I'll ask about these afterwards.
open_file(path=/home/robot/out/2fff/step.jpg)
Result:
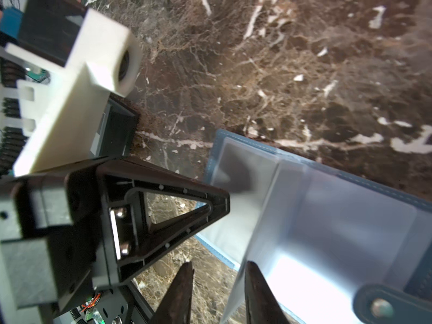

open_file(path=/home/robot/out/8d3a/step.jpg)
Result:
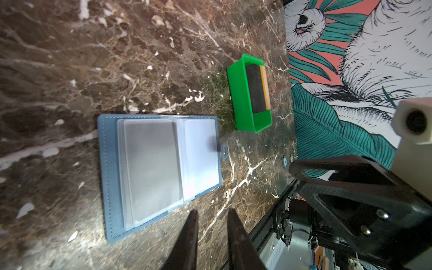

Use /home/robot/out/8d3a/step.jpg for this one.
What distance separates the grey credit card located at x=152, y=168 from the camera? From where the picture was taken, the grey credit card located at x=152, y=168 is about 15.6 cm away.
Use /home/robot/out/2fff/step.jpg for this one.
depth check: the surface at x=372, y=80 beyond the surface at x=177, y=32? no
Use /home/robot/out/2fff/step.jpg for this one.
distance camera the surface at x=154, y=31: Judging by eye, the surface at x=154, y=31 is 24.0 cm from the camera.
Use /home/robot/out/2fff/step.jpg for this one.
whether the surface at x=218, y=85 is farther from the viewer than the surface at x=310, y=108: yes
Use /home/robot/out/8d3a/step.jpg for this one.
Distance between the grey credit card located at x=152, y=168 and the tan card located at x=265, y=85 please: Between the grey credit card located at x=152, y=168 and the tan card located at x=265, y=85, the distance is 26.3 cm.
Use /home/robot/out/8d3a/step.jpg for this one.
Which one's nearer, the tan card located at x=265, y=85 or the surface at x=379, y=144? The tan card located at x=265, y=85 and the surface at x=379, y=144 differ in depth, and the closer of them is the tan card located at x=265, y=85.
